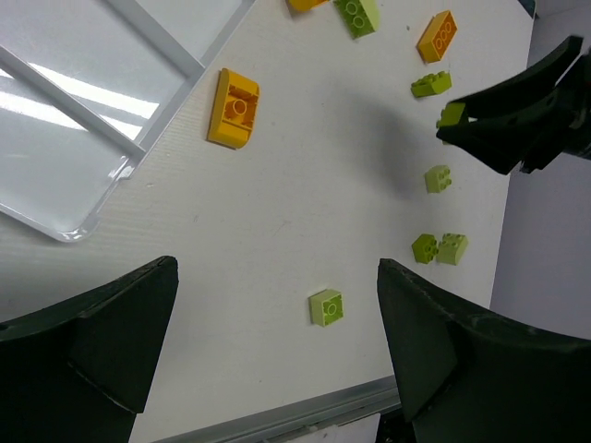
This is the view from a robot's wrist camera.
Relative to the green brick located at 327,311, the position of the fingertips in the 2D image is higher.
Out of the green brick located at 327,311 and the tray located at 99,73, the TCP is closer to the tray.
